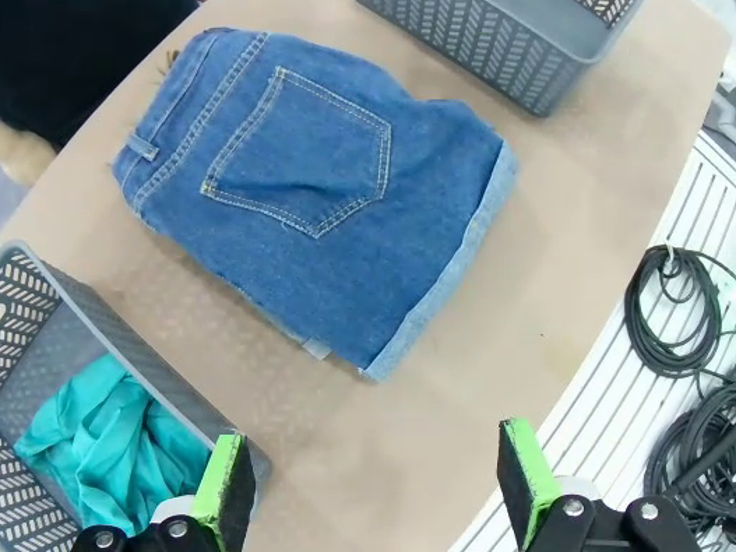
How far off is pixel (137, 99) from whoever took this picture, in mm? I'd say 516 millimeters.
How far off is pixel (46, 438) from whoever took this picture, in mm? I'd say 387 millimeters.
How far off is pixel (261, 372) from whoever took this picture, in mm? I'd say 458 millimeters.
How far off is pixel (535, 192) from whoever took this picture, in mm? I'd say 501 millimeters.
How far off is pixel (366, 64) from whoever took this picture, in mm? I'd say 400 millimeters.
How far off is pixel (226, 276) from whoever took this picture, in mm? I'd say 384 millimeters.
